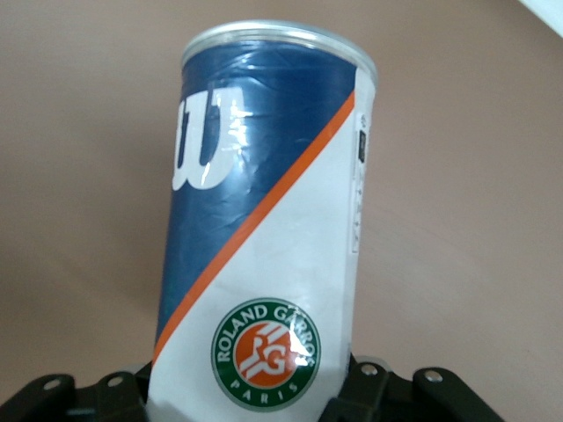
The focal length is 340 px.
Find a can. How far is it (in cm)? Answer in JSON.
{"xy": [255, 329], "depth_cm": 9.6}
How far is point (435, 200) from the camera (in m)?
0.34
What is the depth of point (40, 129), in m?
0.33
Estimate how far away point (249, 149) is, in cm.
10.0
